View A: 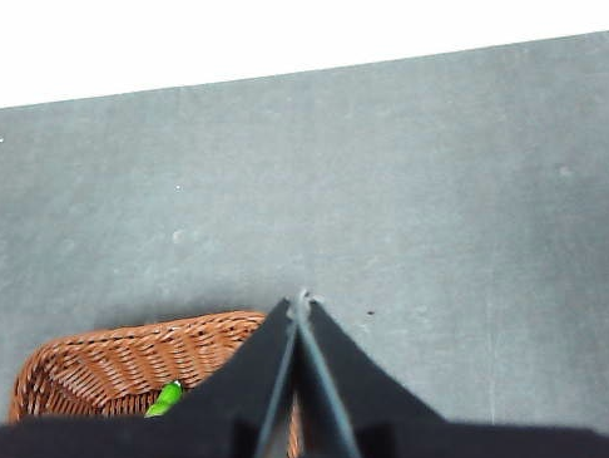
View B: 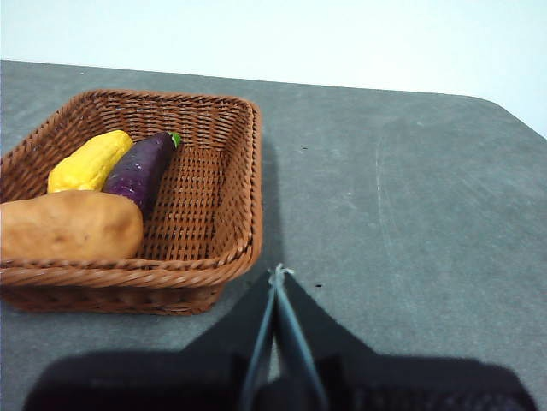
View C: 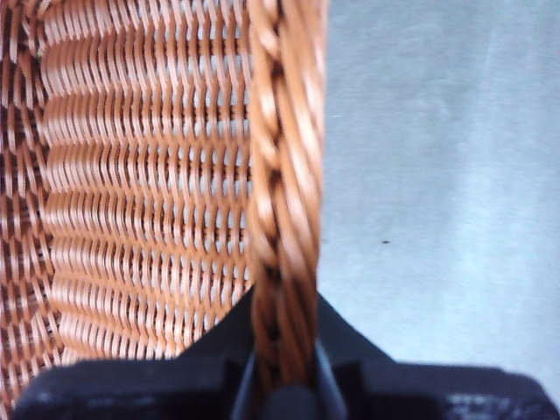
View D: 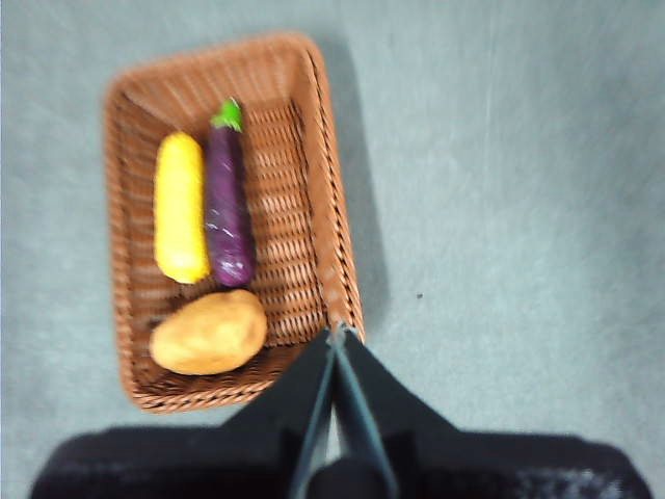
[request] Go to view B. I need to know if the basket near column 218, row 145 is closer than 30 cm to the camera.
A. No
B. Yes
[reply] A
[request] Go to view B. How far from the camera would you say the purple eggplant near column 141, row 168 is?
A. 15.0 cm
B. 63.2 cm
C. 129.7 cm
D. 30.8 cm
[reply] D
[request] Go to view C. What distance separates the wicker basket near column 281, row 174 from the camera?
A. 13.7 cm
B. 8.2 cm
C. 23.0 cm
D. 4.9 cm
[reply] B
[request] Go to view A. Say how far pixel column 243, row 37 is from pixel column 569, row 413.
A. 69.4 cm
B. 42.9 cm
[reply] B
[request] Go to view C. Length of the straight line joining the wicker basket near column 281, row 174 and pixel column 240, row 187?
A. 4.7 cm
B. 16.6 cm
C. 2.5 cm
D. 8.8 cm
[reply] D
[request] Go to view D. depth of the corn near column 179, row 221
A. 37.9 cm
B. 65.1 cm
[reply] A
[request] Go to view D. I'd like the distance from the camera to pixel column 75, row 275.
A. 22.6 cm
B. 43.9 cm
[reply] B
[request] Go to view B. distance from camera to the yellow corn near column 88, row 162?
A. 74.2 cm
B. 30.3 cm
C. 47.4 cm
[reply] B
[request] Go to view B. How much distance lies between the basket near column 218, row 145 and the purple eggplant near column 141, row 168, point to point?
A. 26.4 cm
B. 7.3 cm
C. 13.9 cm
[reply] C
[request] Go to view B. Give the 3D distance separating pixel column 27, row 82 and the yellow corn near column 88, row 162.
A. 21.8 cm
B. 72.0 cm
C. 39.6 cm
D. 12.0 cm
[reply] C
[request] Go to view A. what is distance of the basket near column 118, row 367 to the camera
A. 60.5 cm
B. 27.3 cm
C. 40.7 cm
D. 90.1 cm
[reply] C
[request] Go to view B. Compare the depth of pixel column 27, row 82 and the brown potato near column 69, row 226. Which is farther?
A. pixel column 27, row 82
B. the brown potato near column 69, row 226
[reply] A
